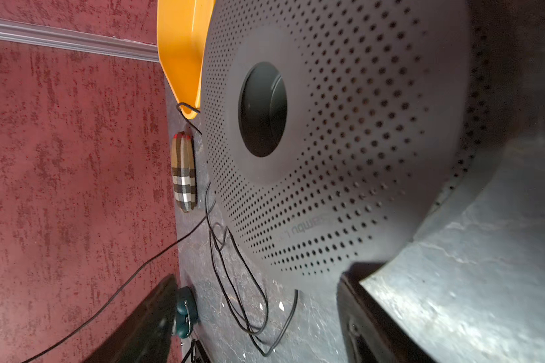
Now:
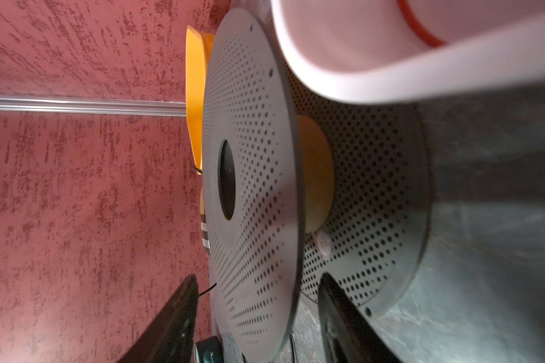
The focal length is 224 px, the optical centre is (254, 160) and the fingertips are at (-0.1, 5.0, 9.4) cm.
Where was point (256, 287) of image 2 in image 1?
[336, 215]
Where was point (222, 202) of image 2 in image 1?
[245, 140]
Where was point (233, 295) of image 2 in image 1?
[273, 233]
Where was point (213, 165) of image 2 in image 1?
[230, 99]
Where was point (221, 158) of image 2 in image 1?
[243, 90]
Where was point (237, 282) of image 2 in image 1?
[284, 218]
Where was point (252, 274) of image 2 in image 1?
[329, 202]
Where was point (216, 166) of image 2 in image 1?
[236, 100]
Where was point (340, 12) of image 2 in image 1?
out of view
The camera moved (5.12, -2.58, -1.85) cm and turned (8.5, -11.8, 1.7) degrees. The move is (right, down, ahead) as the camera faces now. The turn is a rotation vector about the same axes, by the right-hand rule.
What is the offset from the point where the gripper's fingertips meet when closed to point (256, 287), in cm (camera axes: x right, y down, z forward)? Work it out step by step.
Same point in image 1: (336, 215)
Lens distortion: small
With the camera's turn undone = (336, 215) rotated by (-8.5, 11.8, -1.7) degrees = (402, 257)
Shift in x = 402 - 256 = 146 px
Pixels from centre = 402 - 254 = 148 px
Depth = (focal length * move right - pixels from centre * move ahead) / shift = (224 * 5.12 - 148 * (-1.85)) / 146 = (1146.88 - (-273.8)) / 146 = 1420.68 / 146 = 9.7 cm
Right of the camera: about 0.1 cm
Down from the camera: about 5.2 cm
From the fingertips = (right, down, depth) - fingertips = (0.1, 5.2, 9.7) - (-0.1, 5.0, 9.4) = (0.2, 0.2, 0.3) cm
Between the fingers? yes
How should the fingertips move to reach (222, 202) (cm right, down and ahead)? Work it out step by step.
Same point in image 1: (245, 140)
Lens distortion: small
With the camera's turn undone = (245, 140) rotated by (-8.5, 11.8, -1.7) degrees = (291, 173)
Shift in x = 291 - 222 = 69 px
Pixels from centre = 291 - 254 = 37 px
Depth = (focal length * move right - pixels from centre * move ahead) / shift = (224 * 5.12 - 37 * (-1.85)) / 69 = (1146.88 - (-68.45)) / 69 = 1215.33 / 69 = 17.6 cm
Right of the camera: about -2.6 cm
Down from the camera: about 3.1 cm
From the fingertips = (right, down, depth) - fingertips = (-2.6, 3.1, 17.6) - (-0.1, 5.0, 9.4) = (-2.5, -1.9, 8.2) cm
Between the fingers? no
